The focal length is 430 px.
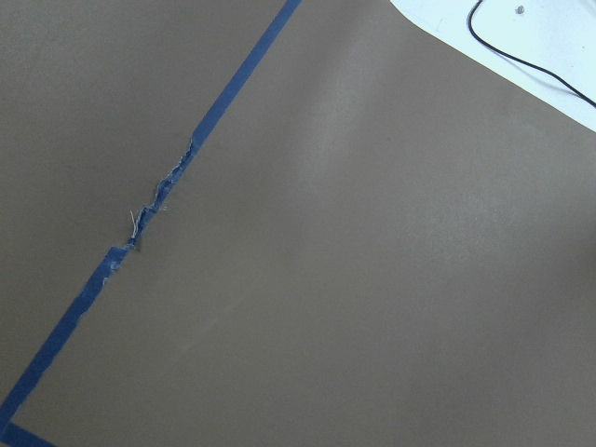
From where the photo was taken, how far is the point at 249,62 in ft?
1.08

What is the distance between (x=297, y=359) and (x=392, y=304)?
0.248 feet

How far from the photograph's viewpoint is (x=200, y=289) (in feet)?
0.90

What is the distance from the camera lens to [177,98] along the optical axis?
30.9 cm

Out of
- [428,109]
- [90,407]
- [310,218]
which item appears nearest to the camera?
[90,407]

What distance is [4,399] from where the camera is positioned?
23.4 centimetres

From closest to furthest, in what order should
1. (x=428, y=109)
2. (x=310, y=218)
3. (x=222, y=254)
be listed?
(x=222, y=254) < (x=310, y=218) < (x=428, y=109)

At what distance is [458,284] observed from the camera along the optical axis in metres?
0.31

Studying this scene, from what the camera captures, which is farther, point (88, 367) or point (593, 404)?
point (593, 404)

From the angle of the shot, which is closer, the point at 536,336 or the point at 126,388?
the point at 126,388

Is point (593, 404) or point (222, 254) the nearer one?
point (222, 254)

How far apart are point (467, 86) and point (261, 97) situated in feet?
0.59

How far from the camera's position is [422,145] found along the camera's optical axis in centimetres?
34.0

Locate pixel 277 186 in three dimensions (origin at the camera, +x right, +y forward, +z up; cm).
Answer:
(-1.5, 30.4, 2.8)

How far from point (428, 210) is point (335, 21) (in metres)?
0.17

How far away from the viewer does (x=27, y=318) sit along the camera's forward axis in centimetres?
24.8

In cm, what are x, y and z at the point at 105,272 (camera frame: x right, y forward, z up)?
(-11.8, 26.4, -2.8)

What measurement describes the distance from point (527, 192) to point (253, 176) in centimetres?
22.0

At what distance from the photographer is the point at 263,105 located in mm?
321

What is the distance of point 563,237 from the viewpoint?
13.49 inches

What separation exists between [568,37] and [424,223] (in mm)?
442

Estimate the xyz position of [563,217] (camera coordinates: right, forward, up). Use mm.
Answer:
(214, 349, 7)

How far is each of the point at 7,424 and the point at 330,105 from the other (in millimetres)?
288
